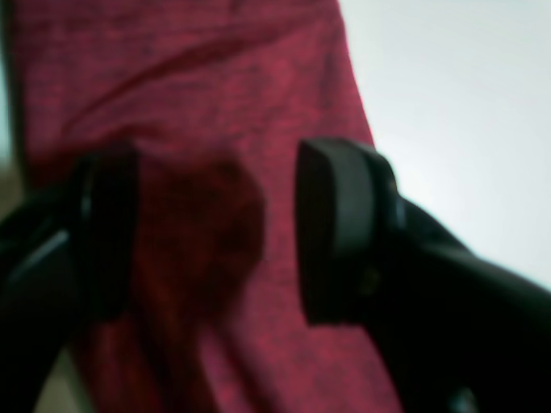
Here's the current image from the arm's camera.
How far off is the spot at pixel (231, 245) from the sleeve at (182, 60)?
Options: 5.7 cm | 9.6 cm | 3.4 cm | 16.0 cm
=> 5.7 cm
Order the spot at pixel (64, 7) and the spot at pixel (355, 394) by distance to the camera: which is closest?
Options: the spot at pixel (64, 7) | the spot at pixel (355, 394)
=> the spot at pixel (64, 7)
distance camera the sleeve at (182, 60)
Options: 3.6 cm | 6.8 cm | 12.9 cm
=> 12.9 cm
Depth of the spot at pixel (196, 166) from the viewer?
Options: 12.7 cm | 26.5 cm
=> 12.7 cm
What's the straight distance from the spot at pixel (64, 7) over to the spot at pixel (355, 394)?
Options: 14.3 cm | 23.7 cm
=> 14.3 cm
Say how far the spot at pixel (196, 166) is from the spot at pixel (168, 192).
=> 1.1 cm
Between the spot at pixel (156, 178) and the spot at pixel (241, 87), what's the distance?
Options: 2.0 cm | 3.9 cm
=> 3.9 cm
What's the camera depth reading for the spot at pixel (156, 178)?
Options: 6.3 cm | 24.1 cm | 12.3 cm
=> 12.3 cm
